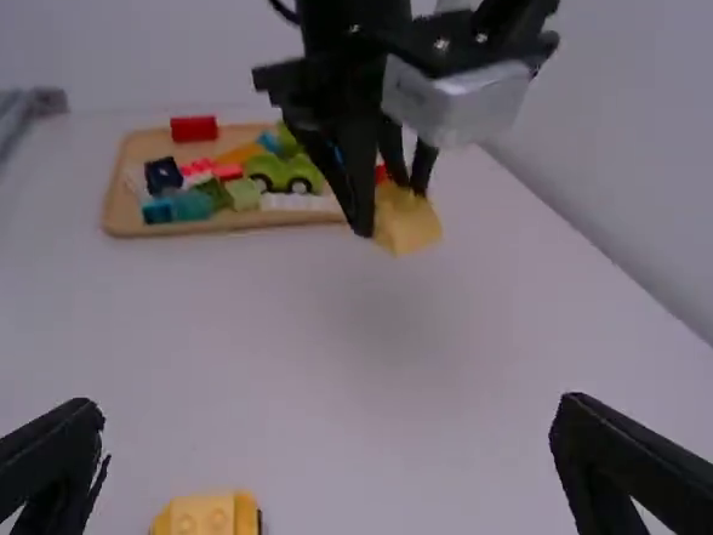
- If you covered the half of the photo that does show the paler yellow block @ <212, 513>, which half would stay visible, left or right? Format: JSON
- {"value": "right"}
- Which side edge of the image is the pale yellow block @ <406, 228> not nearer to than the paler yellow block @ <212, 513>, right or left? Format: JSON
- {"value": "left"}
